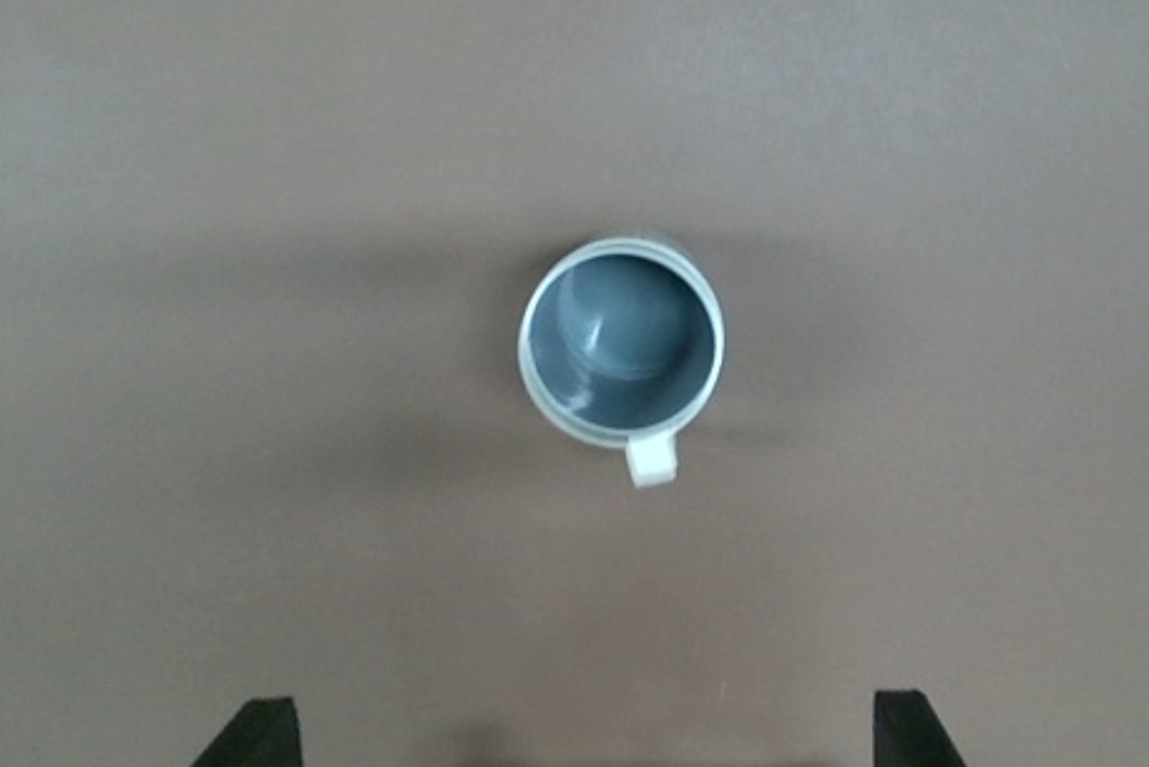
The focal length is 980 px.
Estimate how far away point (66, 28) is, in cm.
46.6
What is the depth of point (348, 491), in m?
0.515
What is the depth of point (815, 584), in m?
0.518
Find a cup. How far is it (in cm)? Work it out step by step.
Pixel: (622, 338)
Edge pixels: (580, 439), (667, 241)
Size in the image = √((667 - 580)² + (439 - 241)²) = 216 px
Real size ≈ 10.0 cm
Distance = focal length × real size / size in the image = 980 × 10.0 / 216 = 45.4 cm
